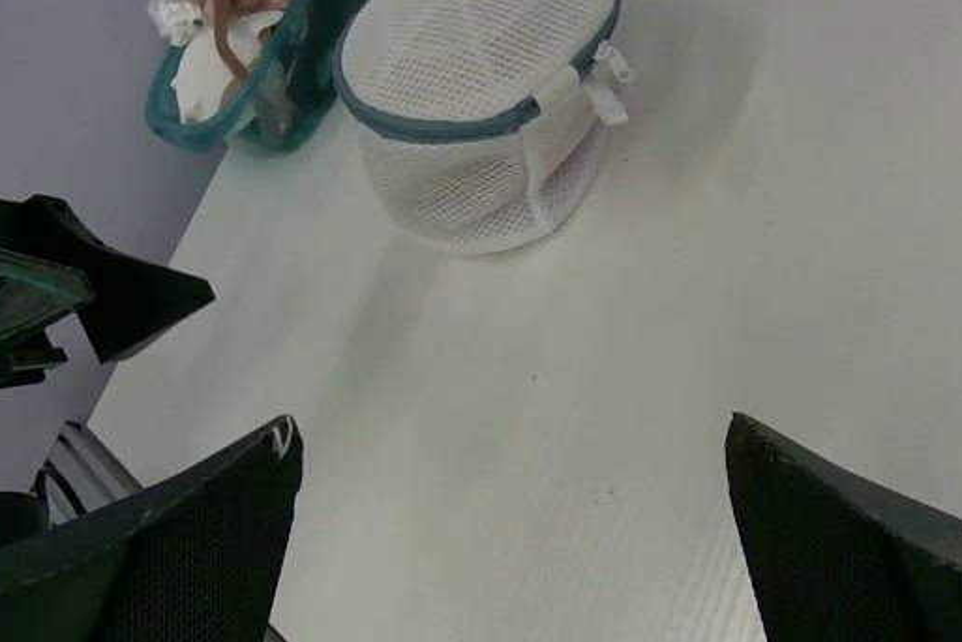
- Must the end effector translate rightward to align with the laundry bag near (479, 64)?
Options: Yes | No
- No
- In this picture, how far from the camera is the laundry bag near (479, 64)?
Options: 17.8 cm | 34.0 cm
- 34.0 cm
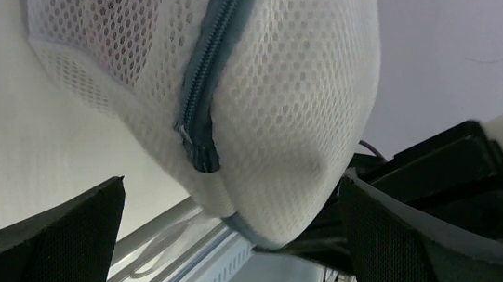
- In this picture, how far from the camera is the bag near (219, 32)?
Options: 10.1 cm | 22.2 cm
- 10.1 cm
